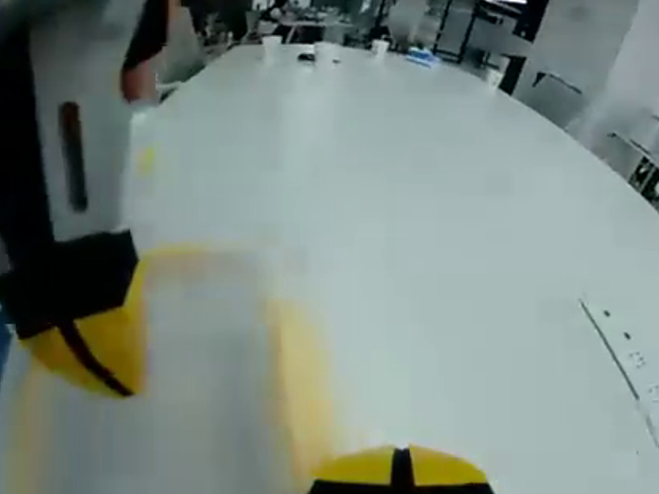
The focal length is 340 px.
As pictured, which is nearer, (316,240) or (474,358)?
(474,358)

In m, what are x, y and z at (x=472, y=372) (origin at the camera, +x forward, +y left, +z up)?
(0.207, -0.099, -0.088)

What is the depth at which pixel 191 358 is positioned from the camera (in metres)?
0.205

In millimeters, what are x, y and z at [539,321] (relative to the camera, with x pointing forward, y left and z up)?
(247, -183, -62)

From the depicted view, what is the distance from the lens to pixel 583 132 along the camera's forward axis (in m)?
1.954

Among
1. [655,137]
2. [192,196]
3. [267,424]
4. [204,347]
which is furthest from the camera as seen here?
[655,137]

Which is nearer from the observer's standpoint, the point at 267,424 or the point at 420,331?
the point at 267,424

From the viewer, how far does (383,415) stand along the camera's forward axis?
0.183 m

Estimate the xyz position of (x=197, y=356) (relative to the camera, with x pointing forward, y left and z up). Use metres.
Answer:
(0.206, 0.092, -0.069)

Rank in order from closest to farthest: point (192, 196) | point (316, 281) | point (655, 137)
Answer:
point (316, 281) → point (192, 196) → point (655, 137)

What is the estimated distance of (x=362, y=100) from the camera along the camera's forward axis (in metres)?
0.671

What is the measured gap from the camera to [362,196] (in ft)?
1.204

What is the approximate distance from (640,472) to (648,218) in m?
0.669

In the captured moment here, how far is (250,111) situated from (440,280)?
1.545 feet

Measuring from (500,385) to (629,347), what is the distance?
0.598ft

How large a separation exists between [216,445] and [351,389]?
9.2 cm

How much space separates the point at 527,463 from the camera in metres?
0.152

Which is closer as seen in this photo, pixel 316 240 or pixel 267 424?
pixel 267 424

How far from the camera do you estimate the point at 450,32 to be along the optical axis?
455.9 cm

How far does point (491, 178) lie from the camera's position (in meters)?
0.454

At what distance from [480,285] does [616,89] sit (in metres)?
2.789

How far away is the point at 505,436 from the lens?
6.64 inches

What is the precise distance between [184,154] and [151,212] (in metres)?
0.135
